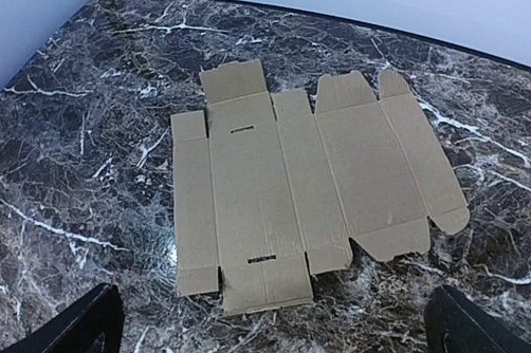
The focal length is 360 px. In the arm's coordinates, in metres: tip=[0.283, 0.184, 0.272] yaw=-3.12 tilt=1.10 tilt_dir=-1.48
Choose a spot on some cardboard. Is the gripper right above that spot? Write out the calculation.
Cardboard: at (282, 182)
Going straight down, the gripper lands at: (313, 348)
Offset right in the image ≈ -0.029 m
Offset up in the image ≈ 0.189 m
Image right, in the arm's axes = (cos(yaw), sin(yaw)) = (cos(-3.12), sin(-3.12)) = (-1.000, -0.022)
Image up, in the arm's axes = (-sin(yaw), cos(yaw)) = (0.022, -1.000)
Move = offset right × image right + offset up × image up = -0.029 × (-1.000, -0.022) + 0.189 × (0.022, -1.000) = (0.033, -0.188) m
Target = tip + move = (0.283, 0.184) + (0.033, -0.188) = (0.316, -0.004) m
Length of the move = √(0.033² + (-0.188)²) = 0.191 m
Lined up (within 0.02 m)? 0.191 ≥ 0.02, so no
